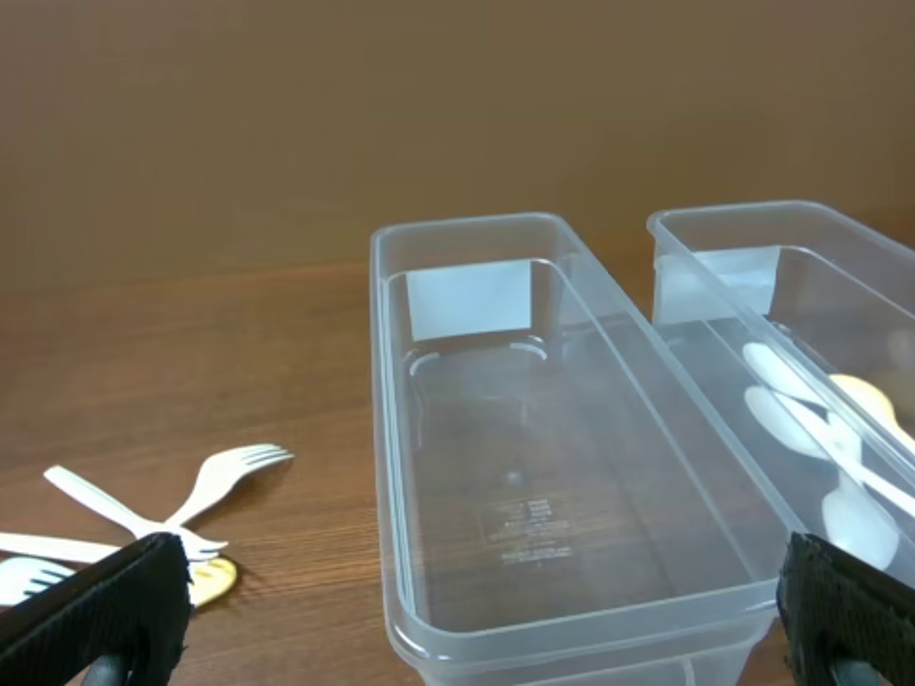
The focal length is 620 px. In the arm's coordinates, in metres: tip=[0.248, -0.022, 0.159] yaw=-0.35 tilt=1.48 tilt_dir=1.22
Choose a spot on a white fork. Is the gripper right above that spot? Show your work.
White fork: pixel (18, 578)
Where the gripper would land: below the picture
Offset right in the picture ≈ -0.225 m
Offset up in the picture ≈ 0.127 m
Picture right, in the arm's axes = (cos(yaw), sin(yaw)) = (cos(-0.35), sin(-0.35)) = (0.939, -0.343)
Picture up, in the arm's axes = (-sin(yaw), cos(yaw)) = (0.343, 0.939)
Move = offset right · picture right + offset up · picture up = -0.225 · (0.939, -0.343) + 0.127 · (0.343, 0.939) = (-0.168, 0.196) m
New position = tip + move = (0.248, -0.022) + (-0.168, 0.196) = (0.080, 0.174) m
Distance to move = √((-0.168)² + 0.196²) = 0.258 m
Lined up (within 0.02 m)? 0.258 ≥ 0.02, so no
